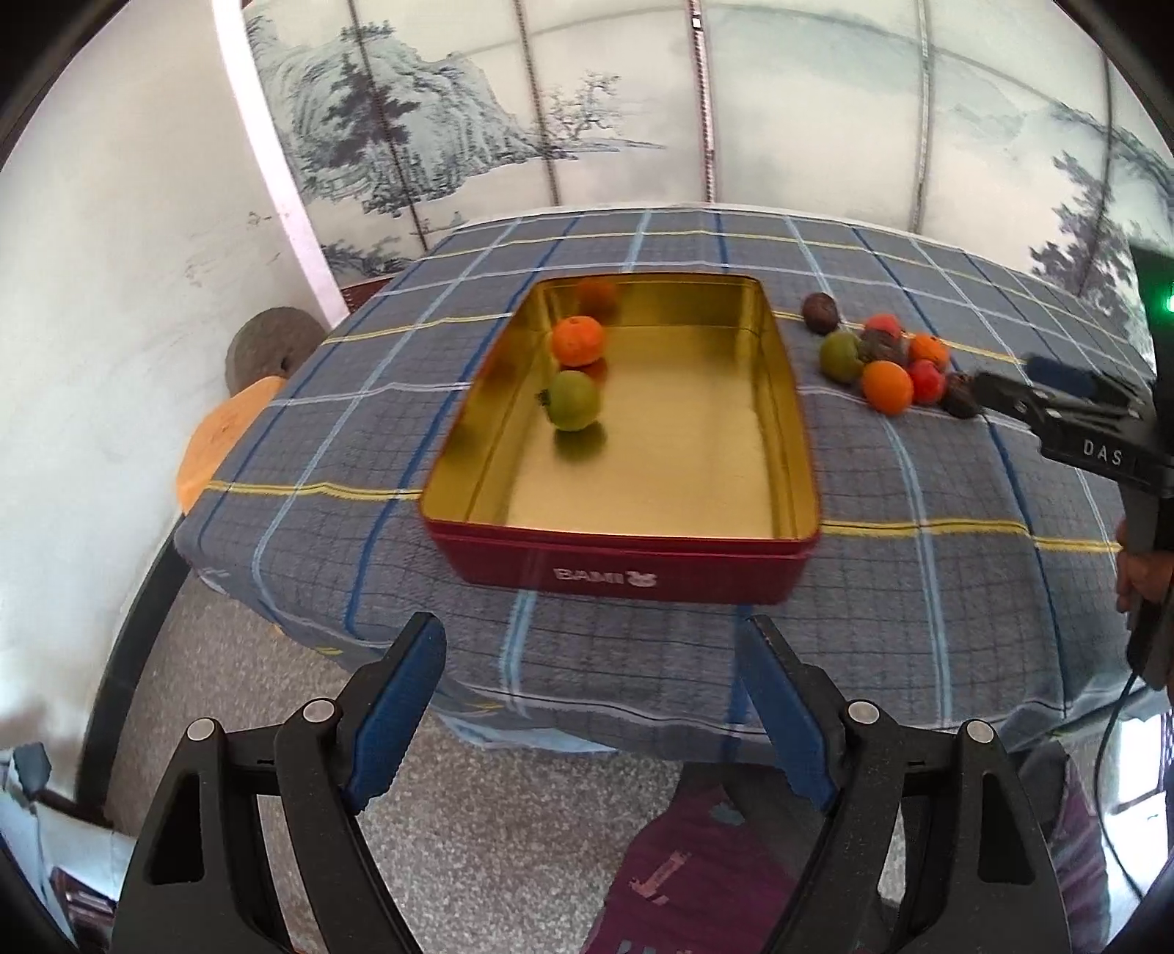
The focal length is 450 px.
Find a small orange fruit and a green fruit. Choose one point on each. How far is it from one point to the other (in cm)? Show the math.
Small orange fruit: at (931, 349), depth: about 25.9 cm
Green fruit: at (572, 395), depth: about 25.6 cm
Gap across the image: about 27.8 cm
Depth gap = 25.9 - 25.6 = 0.3 cm
Total distance = sqrt(gap across the image^2 + depth gap^2) = sqrt(27.8^2 + 0.3^2) = 27.8 cm
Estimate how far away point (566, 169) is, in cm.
98.5
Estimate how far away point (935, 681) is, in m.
0.15
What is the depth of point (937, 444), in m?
0.23
